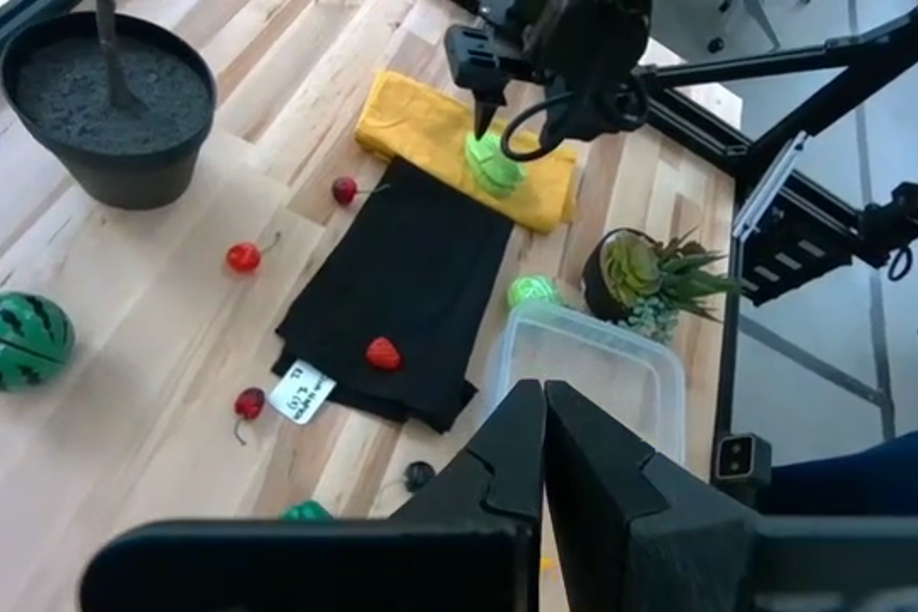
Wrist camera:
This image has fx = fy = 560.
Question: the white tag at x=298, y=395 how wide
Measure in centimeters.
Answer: 3.6 centimeters.

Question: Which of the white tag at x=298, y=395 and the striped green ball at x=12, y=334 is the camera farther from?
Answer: The white tag.

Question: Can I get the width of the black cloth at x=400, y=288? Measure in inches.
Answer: 5.8 inches.

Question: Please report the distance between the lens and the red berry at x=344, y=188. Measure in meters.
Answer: 0.505 meters.

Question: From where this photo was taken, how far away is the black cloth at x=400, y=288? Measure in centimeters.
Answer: 49.9 centimeters.

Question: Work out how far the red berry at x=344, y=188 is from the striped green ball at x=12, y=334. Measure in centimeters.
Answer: 26.4 centimeters.

